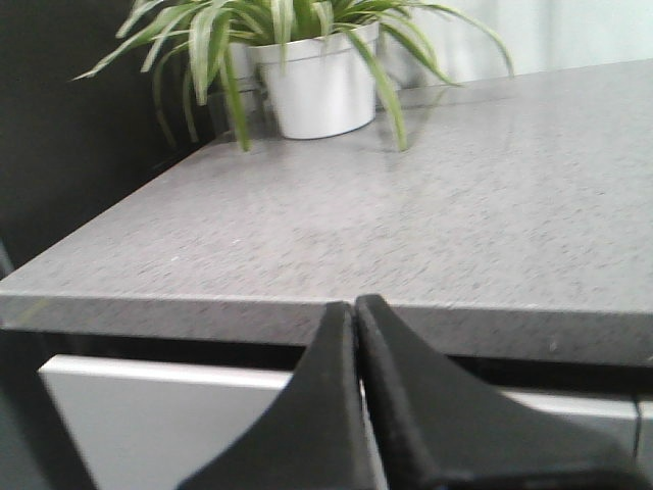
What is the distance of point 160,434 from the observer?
16.84 inches

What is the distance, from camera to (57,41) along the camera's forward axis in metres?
0.586

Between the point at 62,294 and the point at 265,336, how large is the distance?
176mm

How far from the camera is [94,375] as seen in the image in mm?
419

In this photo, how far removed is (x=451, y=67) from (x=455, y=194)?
482 millimetres

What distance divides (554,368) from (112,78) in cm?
60.9

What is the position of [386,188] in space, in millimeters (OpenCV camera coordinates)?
(69, -32, 479)

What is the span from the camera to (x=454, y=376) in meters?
0.077

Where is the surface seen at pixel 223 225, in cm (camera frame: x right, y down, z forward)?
(-8.4, 0.3, 47.2)

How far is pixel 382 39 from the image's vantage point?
841 millimetres

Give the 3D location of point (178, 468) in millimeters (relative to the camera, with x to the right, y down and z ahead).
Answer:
(-118, 215, 443)

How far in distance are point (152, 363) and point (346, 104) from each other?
407mm

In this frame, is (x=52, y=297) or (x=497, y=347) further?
(x=52, y=297)

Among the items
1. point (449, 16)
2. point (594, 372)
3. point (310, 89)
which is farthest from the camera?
point (449, 16)

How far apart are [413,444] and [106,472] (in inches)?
20.36

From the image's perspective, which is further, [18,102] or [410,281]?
[18,102]

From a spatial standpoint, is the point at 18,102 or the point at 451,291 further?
the point at 18,102

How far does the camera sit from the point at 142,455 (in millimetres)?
451

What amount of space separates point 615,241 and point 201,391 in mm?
310

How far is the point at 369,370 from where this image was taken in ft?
0.316

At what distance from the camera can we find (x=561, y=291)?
0.956 ft

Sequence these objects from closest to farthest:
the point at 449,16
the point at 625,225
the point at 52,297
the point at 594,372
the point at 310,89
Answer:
1. the point at 594,372
2. the point at 625,225
3. the point at 52,297
4. the point at 310,89
5. the point at 449,16

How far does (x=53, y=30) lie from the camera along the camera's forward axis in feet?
1.901
